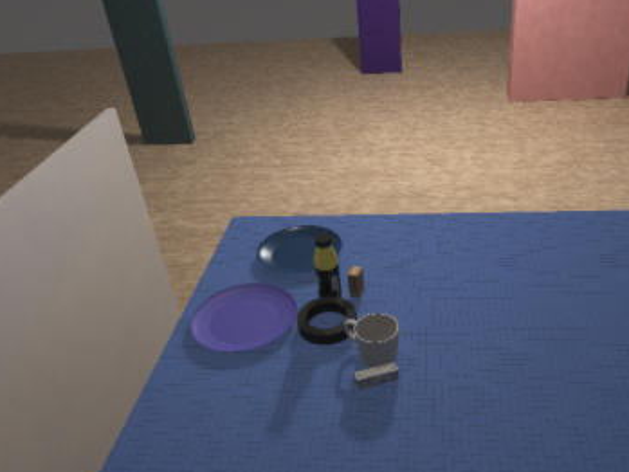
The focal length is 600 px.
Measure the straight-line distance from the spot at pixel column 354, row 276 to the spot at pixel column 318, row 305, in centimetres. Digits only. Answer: 8.8
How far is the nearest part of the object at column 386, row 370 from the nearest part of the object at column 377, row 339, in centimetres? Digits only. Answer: 1.4
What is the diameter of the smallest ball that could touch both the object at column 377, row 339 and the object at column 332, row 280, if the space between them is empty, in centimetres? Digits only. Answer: 11.0
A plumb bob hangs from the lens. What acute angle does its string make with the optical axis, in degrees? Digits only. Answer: 58
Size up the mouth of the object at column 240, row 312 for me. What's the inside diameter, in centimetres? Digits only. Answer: 19.9
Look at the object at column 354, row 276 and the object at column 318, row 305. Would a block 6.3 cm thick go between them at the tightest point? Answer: no
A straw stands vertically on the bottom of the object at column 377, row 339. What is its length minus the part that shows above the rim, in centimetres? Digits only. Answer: 6.2
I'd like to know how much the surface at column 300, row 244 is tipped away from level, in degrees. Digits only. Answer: 2
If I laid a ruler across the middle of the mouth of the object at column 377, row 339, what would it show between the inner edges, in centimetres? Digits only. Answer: 7.2
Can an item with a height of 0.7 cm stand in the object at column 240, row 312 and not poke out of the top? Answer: yes
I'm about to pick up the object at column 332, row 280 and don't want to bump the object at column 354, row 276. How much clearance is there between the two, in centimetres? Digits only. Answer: 1.5
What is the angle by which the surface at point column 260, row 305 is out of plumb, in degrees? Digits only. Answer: 88
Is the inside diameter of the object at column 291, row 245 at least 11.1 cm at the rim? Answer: yes
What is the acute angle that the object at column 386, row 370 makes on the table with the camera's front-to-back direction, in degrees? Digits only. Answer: 82
